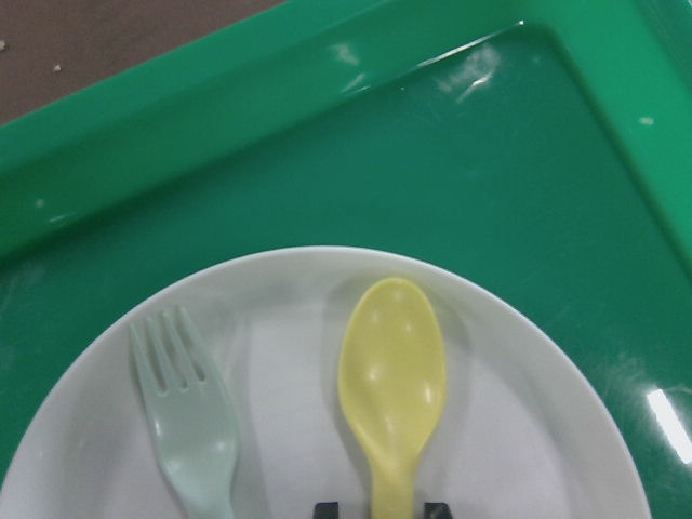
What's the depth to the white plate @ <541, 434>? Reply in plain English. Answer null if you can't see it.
Its depth is about 153 mm.

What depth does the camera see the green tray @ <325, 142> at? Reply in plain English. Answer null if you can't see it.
177 mm, roughly.

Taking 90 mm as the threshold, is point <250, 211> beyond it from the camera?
Yes.

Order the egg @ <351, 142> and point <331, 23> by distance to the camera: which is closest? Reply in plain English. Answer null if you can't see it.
null

